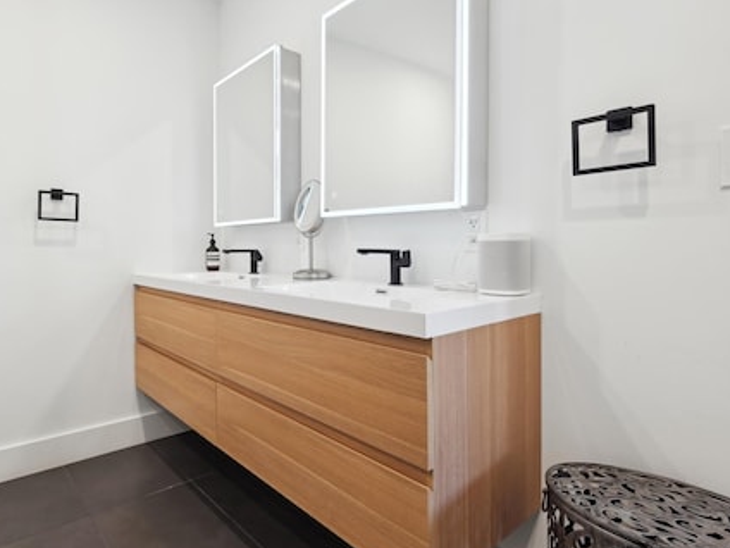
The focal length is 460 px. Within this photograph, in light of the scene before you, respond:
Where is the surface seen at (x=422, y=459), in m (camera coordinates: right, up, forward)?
(0.11, -0.39, 1.04)

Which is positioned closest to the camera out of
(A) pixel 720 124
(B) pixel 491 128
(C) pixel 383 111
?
(A) pixel 720 124

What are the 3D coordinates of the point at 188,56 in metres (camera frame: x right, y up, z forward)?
(-1.03, 1.26, 2.47)

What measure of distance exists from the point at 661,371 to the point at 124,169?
2.35 metres

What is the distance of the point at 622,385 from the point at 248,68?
2102 mm

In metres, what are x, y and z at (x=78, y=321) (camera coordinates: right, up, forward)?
(-1.43, -0.23, 2.14)

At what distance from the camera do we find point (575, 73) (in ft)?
4.15

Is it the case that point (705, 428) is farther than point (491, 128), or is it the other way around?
point (491, 128)

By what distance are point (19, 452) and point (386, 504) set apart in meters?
1.85

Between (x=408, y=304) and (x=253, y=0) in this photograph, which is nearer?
(x=408, y=304)

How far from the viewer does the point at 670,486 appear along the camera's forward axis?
113cm

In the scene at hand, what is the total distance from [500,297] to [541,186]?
0.34 metres

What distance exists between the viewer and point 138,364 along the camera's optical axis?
7.69 ft

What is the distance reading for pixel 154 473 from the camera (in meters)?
2.09

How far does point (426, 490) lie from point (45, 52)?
7.90 feet

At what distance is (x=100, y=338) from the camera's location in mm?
2230

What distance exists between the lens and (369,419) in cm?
114

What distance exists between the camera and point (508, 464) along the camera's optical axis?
1.28 m

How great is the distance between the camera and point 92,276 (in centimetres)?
217

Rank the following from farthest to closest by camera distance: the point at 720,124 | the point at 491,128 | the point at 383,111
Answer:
the point at 383,111 → the point at 491,128 → the point at 720,124

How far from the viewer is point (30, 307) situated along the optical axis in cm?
198

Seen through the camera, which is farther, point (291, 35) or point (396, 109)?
point (291, 35)

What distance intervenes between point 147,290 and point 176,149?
83 centimetres
